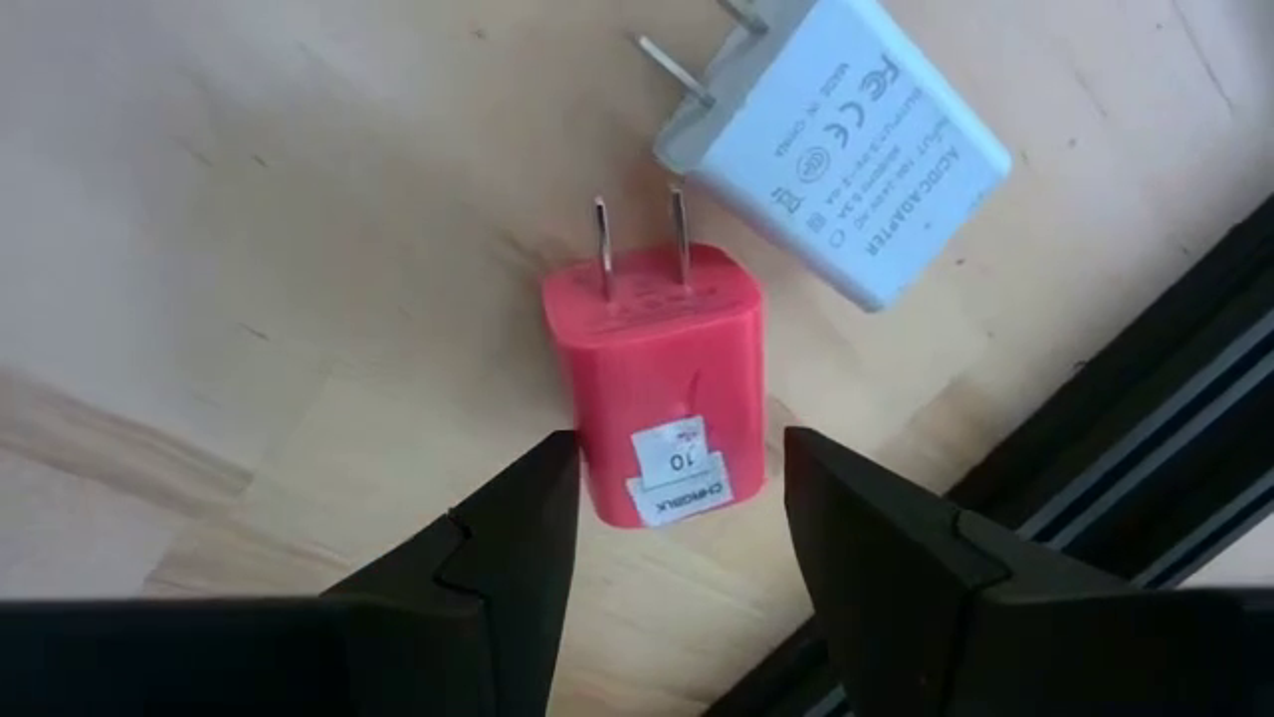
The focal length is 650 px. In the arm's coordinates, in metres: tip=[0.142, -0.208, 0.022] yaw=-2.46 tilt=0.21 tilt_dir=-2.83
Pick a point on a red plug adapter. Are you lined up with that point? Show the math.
Red plug adapter: pixel (657, 359)
Spot straight below the gripper: (692, 458)
Gap right in the image ≈ -0.007 m
Gap up in the image ≈ 0.018 m
Image right, in the arm's axes = (cos(yaw), sin(yaw)) = (cos(-2.46), sin(-2.46)) = (-0.777, -0.630)
Image up, in the arm's axes = (-sin(yaw), cos(yaw)) = (0.630, -0.777)
Move = gap right · image right + gap up · image up = -0.007 · (-0.777, -0.630) + 0.018 · (0.630, -0.777) = (0.017, -0.010) m
Goal = tip + move = (0.142, -0.208) + (0.017, -0.010) = (0.159, -0.218) m
Distance to move = √(0.017² + (-0.010)²) = 0.01972 m
Lined up (within 0.02 m)? 0.01972 < 0.02, so yes
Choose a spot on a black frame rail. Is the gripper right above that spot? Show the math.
Black frame rail: pixel (1115, 459)
Spot straight below the gripper: (692, 458)
Gap right in the image ≈ 0.113 m
Gap up in the image ≈ -0.026 m
Image right, in the arm's axes = (cos(yaw), sin(yaw)) = (cos(-2.46), sin(-2.46)) = (-0.777, -0.630)
Image up, in the arm's axes = (-sin(yaw), cos(yaw)) = (0.630, -0.777)
Move = gap right · image right + gap up · image up = 0.113 · (-0.777, -0.630) + (-0.026) · (0.630, -0.777) = (-0.104, -0.051) m
Goal = tip + move = (0.142, -0.208) + (-0.104, -0.051) = (0.038, -0.259) m
Distance to move = √((-0.104)² + (-0.051)²) = 0.116 m
Lined up (within 0.02 m)? 0.116 ≥ 0.02, so no
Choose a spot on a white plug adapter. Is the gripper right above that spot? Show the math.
White plug adapter: pixel (837, 138)
Spot straight below the gripper: (692, 458)
Gap right in the image ≈ 0.023 m
Gap up in the image ≈ 0.051 m
Image right, in the arm's axes = (cos(yaw), sin(yaw)) = (cos(-2.46), sin(-2.46)) = (-0.777, -0.630)
Image up, in the arm's axes = (-sin(yaw), cos(yaw)) = (0.630, -0.777)
Move = gap right · image right + gap up · image up = 0.023 · (-0.777, -0.630) + 0.051 · (0.630, -0.777) = (0.014, -0.054) m
Goal = tip + move = (0.142, -0.208) + (0.014, -0.054) = (0.156, -0.262) m
Distance to move = √(0.014² + (-0.054)²) = 0.056 m
Lined up (within 0.02 m)? 0.056 ≥ 0.02, so no
